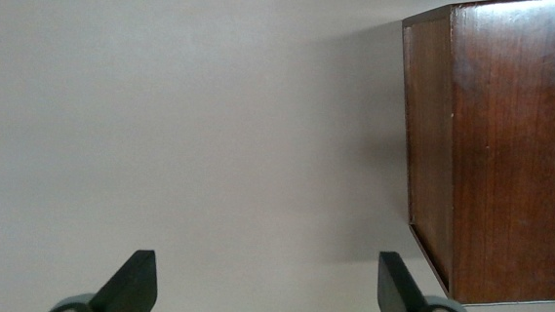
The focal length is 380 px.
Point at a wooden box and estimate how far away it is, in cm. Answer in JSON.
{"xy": [503, 71], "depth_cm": 38.5}
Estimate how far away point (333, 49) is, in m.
0.598
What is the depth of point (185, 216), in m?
0.671
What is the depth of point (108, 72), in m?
0.627
